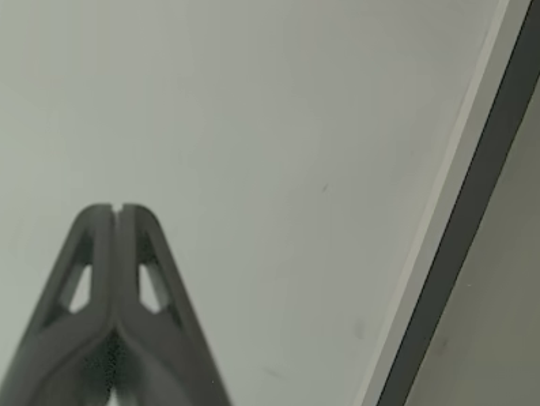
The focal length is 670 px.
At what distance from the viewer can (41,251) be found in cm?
71.6

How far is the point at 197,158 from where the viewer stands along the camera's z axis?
711 millimetres

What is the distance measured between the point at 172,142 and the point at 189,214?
0.302 feet

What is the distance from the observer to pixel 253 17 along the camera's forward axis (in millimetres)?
648

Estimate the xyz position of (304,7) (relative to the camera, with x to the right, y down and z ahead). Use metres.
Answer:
(0.031, -0.188, 0.658)

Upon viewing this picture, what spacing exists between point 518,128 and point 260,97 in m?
0.293

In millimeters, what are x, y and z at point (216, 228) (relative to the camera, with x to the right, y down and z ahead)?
(-61, 28, 762)

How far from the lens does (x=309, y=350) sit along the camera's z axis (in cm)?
89.6

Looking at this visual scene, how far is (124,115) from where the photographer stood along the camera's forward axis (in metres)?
0.663

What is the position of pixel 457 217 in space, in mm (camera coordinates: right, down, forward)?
(210, 16, 833)

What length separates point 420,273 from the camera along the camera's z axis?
0.859 metres

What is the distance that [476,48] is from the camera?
0.733 m

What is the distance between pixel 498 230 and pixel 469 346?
5.72 inches

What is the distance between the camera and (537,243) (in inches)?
30.09

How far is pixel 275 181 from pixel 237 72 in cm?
13.7

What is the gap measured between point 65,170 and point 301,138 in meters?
0.252

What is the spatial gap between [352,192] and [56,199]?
13.04 inches

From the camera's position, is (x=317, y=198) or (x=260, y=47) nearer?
(x=260, y=47)

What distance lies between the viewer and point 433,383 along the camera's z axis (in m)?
0.921

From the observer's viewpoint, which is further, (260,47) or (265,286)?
(265,286)
